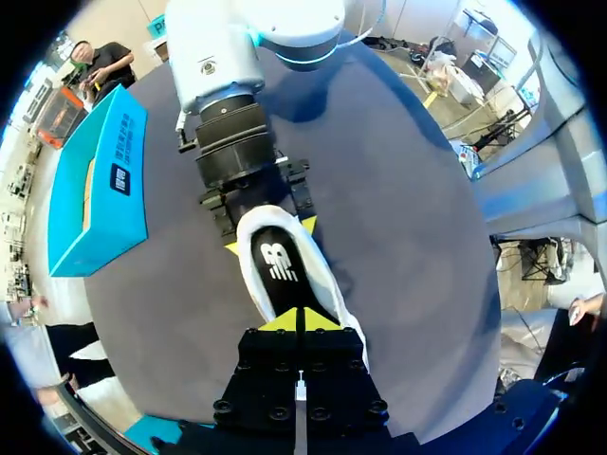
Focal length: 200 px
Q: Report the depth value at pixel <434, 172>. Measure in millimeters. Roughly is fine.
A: 307
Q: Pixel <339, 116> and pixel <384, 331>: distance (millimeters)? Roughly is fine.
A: 382
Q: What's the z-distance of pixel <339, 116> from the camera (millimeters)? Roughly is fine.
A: 325
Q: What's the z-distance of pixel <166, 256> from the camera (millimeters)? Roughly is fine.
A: 292
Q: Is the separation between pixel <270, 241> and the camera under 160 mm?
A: No
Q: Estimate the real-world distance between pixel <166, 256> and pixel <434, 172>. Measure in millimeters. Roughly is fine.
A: 513
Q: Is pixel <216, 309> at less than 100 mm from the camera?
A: No
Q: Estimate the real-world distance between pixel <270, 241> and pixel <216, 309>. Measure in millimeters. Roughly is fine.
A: 148
